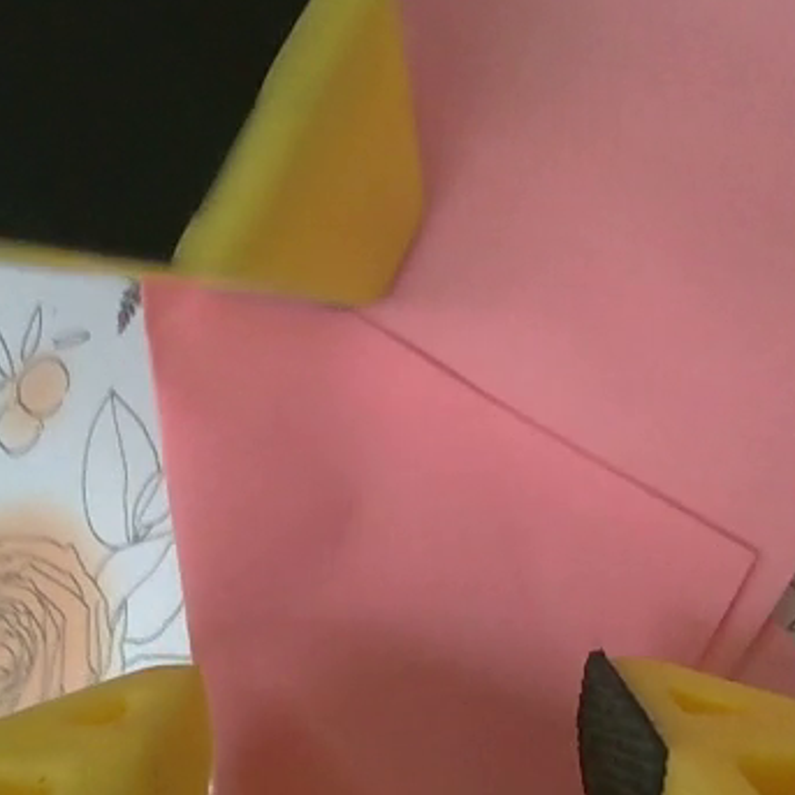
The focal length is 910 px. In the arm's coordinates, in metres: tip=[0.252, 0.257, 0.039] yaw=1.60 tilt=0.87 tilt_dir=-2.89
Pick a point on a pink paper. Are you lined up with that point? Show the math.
Pink paper: pixel (409, 566)
Where the gripper would land if lowered vertically: (450, 710)
Error right in the image ≈ -0.004 m
Error up in the image ≈ 0.018 m
Image right, in the arm's axes = (cos(yaw), sin(yaw)) = (cos(1.60), sin(1.60)) = (-0.029, 1.000)
Image up, in the arm's axes = (-sin(yaw), cos(yaw)) = (-1.000, -0.029)
Move = error right · image right + error up · image up = -0.004 · (-0.029, 1.000) + 0.018 · (-1.000, -0.029) = (-0.018, -0.005) m
Goal = tip + move = (0.252, 0.257) + (-0.018, -0.005) = (0.234, 0.252) m
Distance to move = √((-0.018)² + (-0.005)²) = 0.019 m
Lined up (within 0.02 m)? 0.019 < 0.02, so yes
